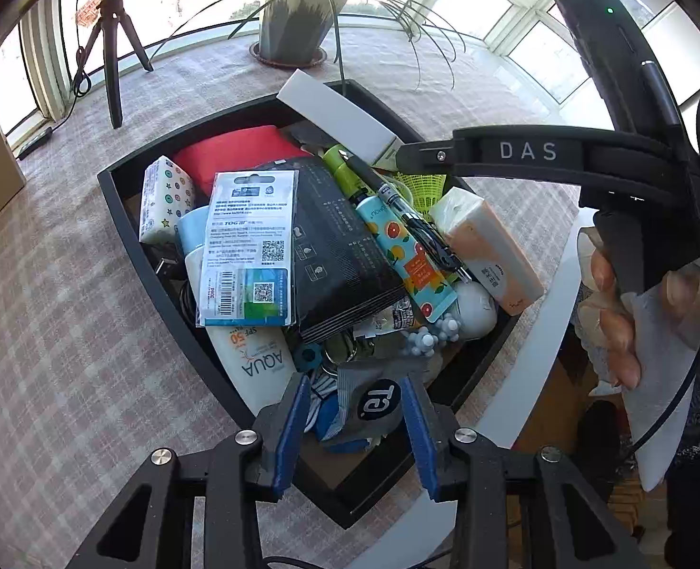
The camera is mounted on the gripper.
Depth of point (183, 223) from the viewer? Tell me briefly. I'd estimate 6.7 in.
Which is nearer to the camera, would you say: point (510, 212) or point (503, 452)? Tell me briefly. Point (503, 452), by the look of it.
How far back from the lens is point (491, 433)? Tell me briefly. It's about 10.1 in away.
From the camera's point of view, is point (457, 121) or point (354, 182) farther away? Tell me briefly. The more distant is point (457, 121).
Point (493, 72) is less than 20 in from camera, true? nope
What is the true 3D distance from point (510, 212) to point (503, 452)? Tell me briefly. The distance is about 16.6 in.
